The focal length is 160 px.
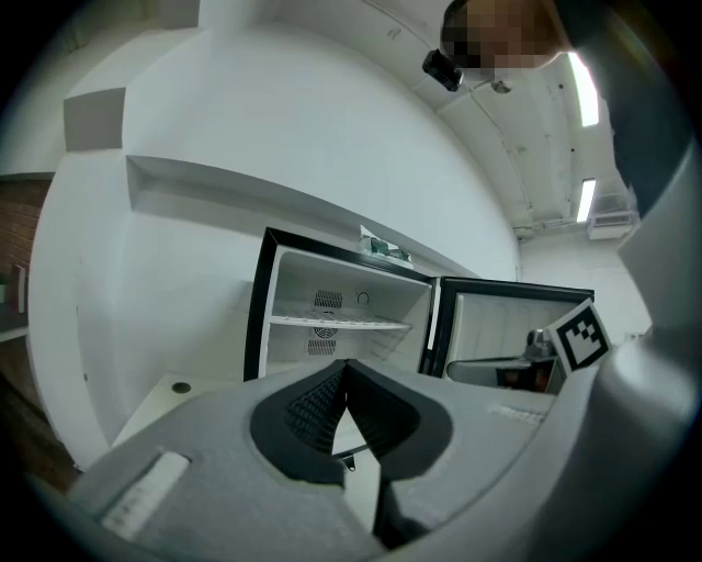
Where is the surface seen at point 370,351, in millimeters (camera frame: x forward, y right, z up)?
(552, 72, -258)

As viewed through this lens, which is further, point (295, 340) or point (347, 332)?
point (347, 332)

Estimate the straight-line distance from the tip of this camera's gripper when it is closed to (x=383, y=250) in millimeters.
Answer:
330

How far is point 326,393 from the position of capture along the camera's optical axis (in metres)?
0.08

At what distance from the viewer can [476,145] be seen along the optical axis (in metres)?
1.42

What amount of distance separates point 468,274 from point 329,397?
1.60 metres

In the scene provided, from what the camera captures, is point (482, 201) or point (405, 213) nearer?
point (405, 213)

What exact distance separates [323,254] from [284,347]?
12.51 inches

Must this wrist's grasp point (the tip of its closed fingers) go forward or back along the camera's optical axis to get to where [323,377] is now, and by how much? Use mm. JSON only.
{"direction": "back", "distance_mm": 26}

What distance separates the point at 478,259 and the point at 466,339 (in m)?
1.38

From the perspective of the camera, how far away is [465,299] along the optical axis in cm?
34.4

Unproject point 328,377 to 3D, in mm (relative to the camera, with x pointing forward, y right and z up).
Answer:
(85, -12, -55)

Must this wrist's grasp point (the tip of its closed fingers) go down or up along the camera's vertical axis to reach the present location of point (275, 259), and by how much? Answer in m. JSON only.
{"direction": "up", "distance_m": 0.081}

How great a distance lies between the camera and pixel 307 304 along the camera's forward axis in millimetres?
465

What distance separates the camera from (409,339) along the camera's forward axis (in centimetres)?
43.0

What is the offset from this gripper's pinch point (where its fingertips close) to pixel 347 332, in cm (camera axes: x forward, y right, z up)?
(41.4, -1.7, -12.1)

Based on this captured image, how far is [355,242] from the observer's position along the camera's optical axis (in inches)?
31.15

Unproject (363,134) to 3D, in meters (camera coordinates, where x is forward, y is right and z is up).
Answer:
(0.656, 0.068, 0.707)

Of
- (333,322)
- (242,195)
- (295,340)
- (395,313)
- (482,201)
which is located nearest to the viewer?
(333,322)

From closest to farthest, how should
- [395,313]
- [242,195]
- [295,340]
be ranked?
[295,340]
[395,313]
[242,195]

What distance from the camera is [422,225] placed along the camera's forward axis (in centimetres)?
83.7

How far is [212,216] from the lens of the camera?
1.602ft

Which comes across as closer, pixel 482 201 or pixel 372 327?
pixel 372 327

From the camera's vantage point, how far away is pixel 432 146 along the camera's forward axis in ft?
3.31

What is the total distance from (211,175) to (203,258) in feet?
0.96

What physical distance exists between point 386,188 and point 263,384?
2.714ft

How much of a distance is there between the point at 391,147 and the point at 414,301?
0.84 metres
